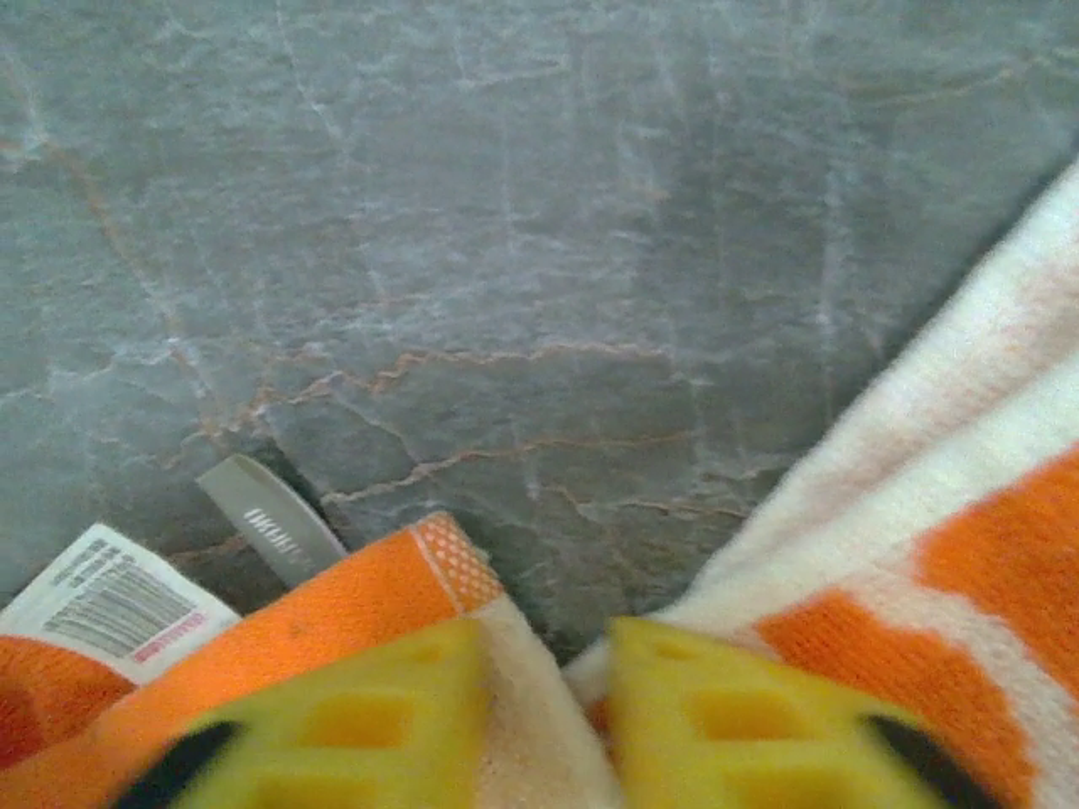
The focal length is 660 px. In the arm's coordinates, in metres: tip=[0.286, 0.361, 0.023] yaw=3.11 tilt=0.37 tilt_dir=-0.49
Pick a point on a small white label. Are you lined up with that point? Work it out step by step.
Small white label: pixel (147, 616)
Going straight down, the gripper lands at: (549, 646)
Gap right in the image ≈ -0.069 m
Gap up in the image ≈ -0.006 m (measured in the arm's xy plane; from this camera angle, the point appears above the landing spot)
Image right, in the arm's axes = (cos(yaw), sin(yaw)) = (cos(3.11), sin(3.11)) = (-1.000, 0.032)
Image up, in the arm's axes = (-sin(yaw), cos(yaw)) = (-0.032, -1.000)
Move = gap right × image right + gap up × image up = -0.069 × (-1.000, 0.032) + (-0.006) × (-0.032, -1.000) = (0.069, 0.004) m
New position = tip + move = (0.286, 0.361) + (0.069, 0.004) = (0.355, 0.365) m
Length of the move = √(0.069² + 0.004²) = 0.069 m
Lined up (within 0.02 m)? 0.069 ≥ 0.02, so no
